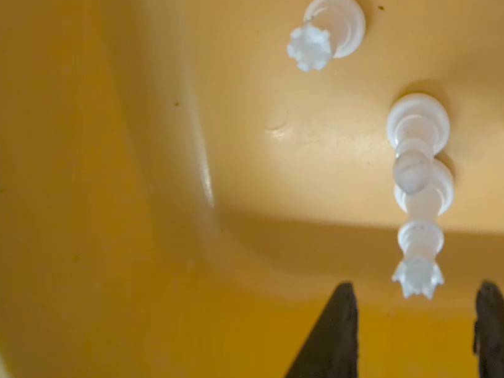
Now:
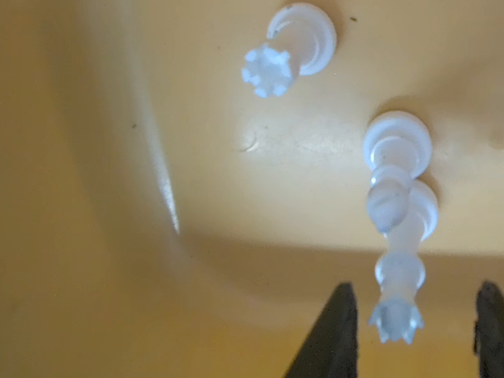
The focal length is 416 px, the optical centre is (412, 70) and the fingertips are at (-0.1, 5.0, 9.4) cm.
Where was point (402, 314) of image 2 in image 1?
[424, 271]
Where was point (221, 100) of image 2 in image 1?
[256, 81]
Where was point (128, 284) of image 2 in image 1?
[166, 251]
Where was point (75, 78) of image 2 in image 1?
[130, 57]
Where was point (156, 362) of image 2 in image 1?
[190, 324]
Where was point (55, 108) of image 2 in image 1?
[113, 83]
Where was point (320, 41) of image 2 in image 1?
[352, 27]
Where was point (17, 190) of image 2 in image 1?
[80, 155]
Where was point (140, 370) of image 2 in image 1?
[176, 330]
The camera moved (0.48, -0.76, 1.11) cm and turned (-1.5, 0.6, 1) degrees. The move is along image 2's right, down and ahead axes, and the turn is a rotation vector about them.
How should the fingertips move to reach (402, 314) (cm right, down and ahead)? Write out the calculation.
In image 1: (424, 271)
Lens distortion: small
Corrected for the turn = (424, 271) rotated by (1.5, -0.6, -1) degrees = (423, 257)
Shift in y = 257 − 314 = -57 px
Pixels from centre = 257 − 70 = 187 px
Depth = (focal length × move down − pixels from centre × move ahead) ÷ shift = (416 × (-0.76) − 187 × 1.11) ÷ (-57) = (-316.16 − 207.57) ÷ (-57) = -523.73 ÷ (-57) = 9.2 cm
Right of the camera ≈ -0.2 cm
Down from the camera ≈ 5.0 cm
Offset = (right, down, depth) − fingertips = (-0.2, 5.0, 9.2) − (-0.1, 5.0, 9.4) = (-0.1, 0.0, -0.2) cm
If I closed now, would that point be between the fingertips? yes
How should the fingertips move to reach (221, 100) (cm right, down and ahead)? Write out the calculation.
In image 1: (256, 81)
Lens distortion: small
Corrected for the turn = (256, 81) rotated by (1.5, -0.6, -1) degrees = (251, 73)
Shift in x = 251 − 221 = 30 px
Pixels from centre = 251 − 412 = -161 px
Depth = (focal length × move right − pixels from centre × move ahead) ÷ shift = (416 × 0.48 − (-161) × 1.11) ÷ 30 = (199.68 − (-178.71)) ÷ 30 = 378.39 ÷ 30 = 12.6 cm
Right of the camera = (x − centre x) × depth ÷ focal length = (221 − 412) × 12.6 ÷ 416 = -5.8 cm
Down from the camera = (y − centre y) × depth ÷ focal length = (100 − 70) × 12.6 ÷ 416 = 0.9 cm
Offset = (right, down, depth) − fingertips = (-5.8, 0.9, 12.6) − (-0.1, 5.0, 9.4) = (-5.7, -4.1, 3.2) cm
If I closed now, would that point be between the fingertips? no
